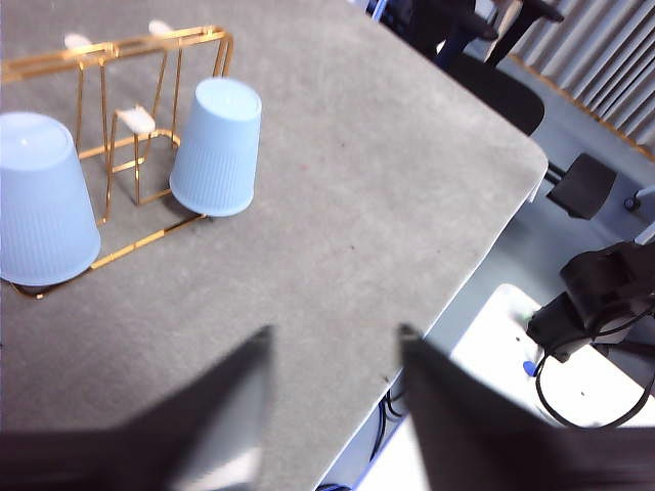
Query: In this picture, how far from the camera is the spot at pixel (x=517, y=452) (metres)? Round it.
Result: About 0.06 metres
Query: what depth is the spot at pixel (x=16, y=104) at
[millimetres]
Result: About 489 millimetres
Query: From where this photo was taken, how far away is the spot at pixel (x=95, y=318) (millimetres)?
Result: About 390 millimetres
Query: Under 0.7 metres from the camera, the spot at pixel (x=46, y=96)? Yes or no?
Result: Yes
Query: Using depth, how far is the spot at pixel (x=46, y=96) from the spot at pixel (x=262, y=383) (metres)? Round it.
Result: About 0.53 metres
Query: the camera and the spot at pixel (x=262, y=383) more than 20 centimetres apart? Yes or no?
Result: No
